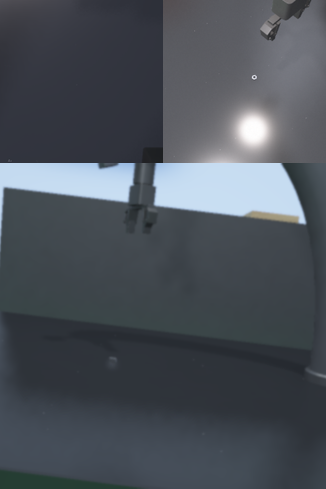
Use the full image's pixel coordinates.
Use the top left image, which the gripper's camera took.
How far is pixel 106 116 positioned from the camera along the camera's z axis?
396 mm

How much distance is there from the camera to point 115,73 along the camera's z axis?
0.381 meters

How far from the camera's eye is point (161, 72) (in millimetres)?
385

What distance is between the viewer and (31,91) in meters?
0.380

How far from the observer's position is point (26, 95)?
381mm

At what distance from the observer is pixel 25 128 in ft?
1.289

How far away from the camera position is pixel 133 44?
0.373m

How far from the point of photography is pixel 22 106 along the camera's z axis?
15.14 inches

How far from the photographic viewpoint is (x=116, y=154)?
0.412 meters
